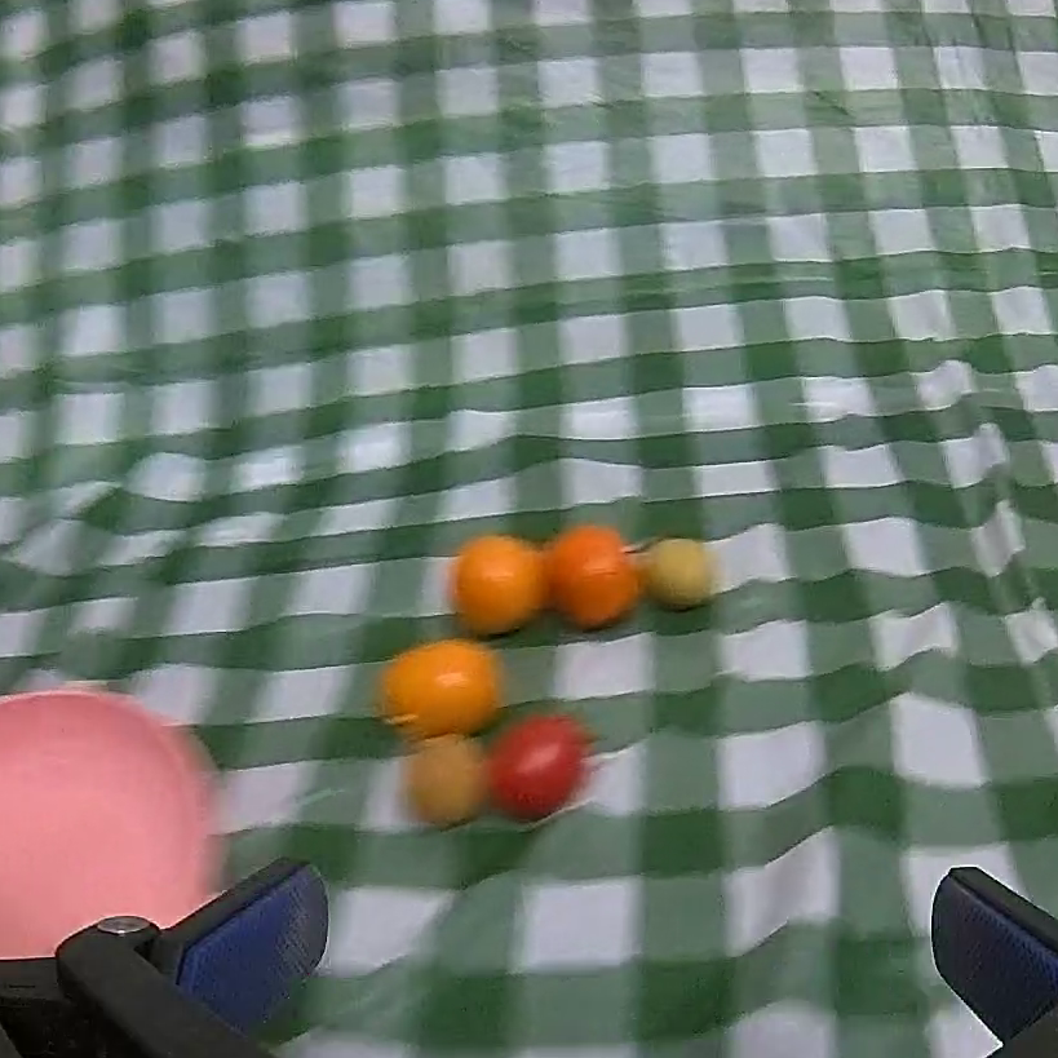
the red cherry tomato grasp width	3 cm
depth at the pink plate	30 cm
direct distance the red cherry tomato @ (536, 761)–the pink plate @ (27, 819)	20 cm
